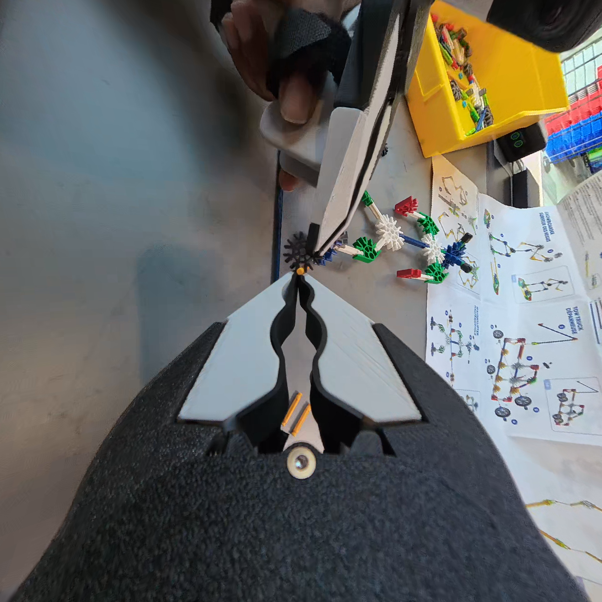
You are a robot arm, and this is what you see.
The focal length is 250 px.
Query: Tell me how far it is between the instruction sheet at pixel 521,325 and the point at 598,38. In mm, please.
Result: 5770 millimetres
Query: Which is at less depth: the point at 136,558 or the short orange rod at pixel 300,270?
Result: the point at 136,558
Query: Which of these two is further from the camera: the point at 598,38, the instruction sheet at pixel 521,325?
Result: the point at 598,38
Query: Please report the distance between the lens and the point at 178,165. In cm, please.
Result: 16.0 centimetres
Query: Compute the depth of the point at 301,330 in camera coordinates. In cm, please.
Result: 20.0 centimetres
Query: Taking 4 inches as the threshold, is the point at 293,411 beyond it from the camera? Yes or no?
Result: yes
